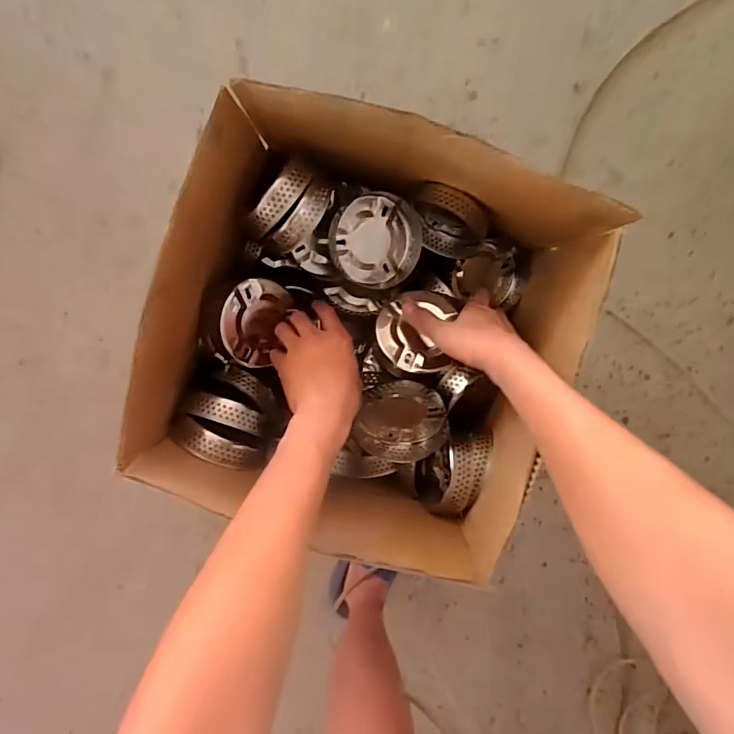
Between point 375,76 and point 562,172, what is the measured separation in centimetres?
37.6

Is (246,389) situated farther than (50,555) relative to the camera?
No

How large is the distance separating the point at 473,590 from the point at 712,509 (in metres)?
0.836

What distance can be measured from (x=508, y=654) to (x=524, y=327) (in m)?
0.804

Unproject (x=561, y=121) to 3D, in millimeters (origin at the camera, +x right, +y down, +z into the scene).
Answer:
(347, -441, 839)

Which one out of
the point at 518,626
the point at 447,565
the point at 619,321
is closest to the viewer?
the point at 447,565

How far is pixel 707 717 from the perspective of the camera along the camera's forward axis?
224mm

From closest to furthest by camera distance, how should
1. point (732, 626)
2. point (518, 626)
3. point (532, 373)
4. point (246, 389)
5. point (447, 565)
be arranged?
1. point (732, 626)
2. point (532, 373)
3. point (447, 565)
4. point (246, 389)
5. point (518, 626)

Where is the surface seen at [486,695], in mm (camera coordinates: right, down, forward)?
(255, 701, 1050)

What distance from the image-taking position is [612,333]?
0.922m

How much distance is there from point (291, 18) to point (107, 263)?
1.788 ft

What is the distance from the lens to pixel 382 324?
53.6 centimetres

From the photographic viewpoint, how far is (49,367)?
0.893 meters

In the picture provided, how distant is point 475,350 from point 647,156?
69.6 cm

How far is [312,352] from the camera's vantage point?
0.486 metres

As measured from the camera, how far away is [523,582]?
1.026 metres

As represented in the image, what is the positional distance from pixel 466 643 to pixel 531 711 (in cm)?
23.2

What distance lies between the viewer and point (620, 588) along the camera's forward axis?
275 millimetres

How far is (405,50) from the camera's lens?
0.818 meters

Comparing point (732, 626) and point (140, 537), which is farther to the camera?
point (140, 537)

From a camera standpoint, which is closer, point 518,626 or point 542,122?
point 542,122

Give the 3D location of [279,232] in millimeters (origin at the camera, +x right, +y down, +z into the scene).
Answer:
(-95, -146, 505)

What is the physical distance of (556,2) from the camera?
2.721 ft
